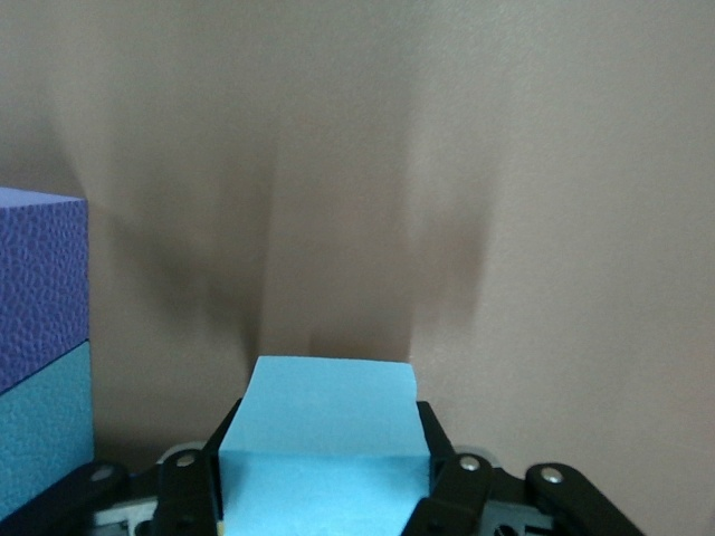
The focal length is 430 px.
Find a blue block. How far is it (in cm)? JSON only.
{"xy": [324, 452], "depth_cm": 11.5}
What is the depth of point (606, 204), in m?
0.164
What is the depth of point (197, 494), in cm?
9.4
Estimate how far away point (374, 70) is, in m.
0.154
